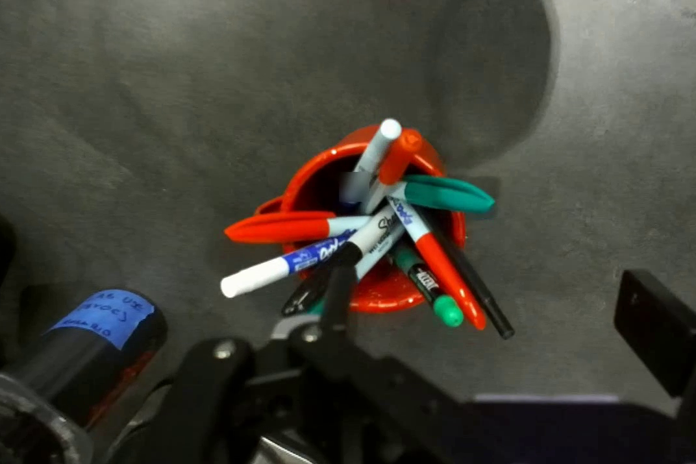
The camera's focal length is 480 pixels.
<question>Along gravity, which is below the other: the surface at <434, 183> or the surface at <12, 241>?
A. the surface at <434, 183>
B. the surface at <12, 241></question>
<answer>B. the surface at <12, 241></answer>
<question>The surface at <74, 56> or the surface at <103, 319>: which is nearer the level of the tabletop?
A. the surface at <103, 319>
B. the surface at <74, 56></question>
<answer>B. the surface at <74, 56></answer>
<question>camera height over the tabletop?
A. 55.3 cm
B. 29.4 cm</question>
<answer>B. 29.4 cm</answer>
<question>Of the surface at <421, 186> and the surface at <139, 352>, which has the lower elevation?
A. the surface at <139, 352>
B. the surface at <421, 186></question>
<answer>A. the surface at <139, 352></answer>
